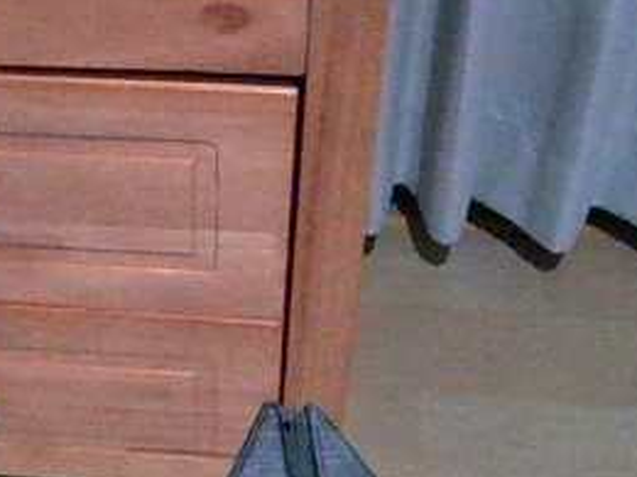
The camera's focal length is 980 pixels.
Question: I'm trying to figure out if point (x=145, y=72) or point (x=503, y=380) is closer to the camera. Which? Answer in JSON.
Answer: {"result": "point (x=145, y=72)"}

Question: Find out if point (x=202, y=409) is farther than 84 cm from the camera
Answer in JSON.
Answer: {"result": false}

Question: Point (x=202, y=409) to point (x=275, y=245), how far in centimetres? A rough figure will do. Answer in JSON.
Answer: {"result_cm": 13}

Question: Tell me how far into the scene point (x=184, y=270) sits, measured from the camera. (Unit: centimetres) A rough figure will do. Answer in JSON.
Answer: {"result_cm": 54}

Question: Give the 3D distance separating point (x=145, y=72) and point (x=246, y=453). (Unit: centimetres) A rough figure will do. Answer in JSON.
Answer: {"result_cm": 42}

